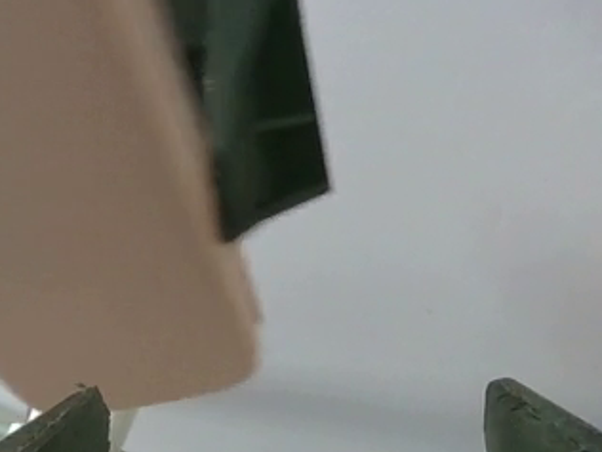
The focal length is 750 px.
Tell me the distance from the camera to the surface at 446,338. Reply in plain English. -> About 69.5 centimeters.
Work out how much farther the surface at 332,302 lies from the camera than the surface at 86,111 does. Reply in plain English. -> 56.8 centimeters behind.
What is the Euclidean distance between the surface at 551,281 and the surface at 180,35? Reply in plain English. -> It comes to 48.2 centimeters.
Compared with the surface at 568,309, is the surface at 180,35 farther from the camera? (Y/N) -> N
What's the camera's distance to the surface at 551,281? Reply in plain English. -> 64.1 centimeters.
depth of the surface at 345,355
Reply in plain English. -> Around 73.1 centimeters.
